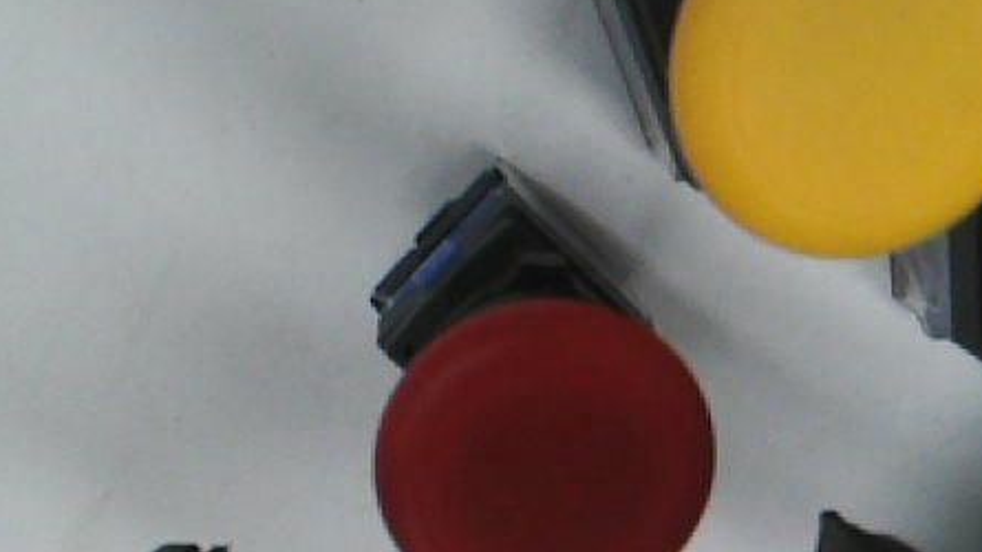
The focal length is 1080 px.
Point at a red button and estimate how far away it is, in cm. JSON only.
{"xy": [543, 458], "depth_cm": 11.9}
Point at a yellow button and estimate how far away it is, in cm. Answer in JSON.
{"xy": [861, 71], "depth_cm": 10.7}
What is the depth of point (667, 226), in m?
0.189
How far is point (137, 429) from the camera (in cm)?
19.6
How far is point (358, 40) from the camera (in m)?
0.175
